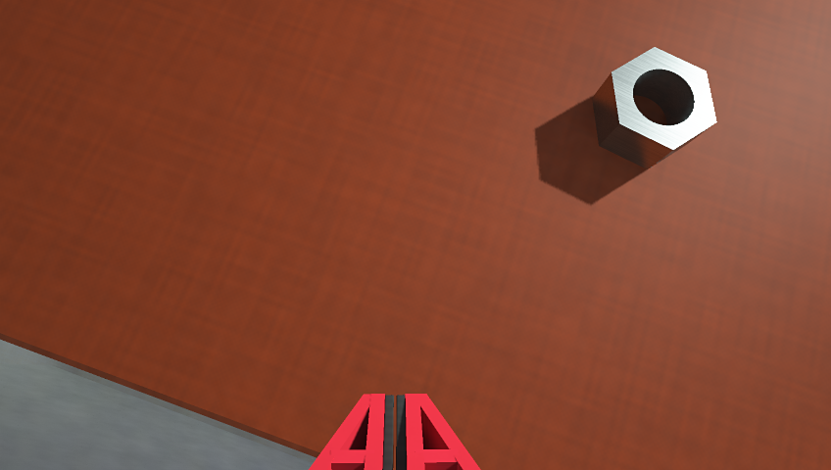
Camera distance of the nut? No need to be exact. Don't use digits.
Eighteen centimetres

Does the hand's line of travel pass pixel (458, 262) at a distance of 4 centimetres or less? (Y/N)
Y

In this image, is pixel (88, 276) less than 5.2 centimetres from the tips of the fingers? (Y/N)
N

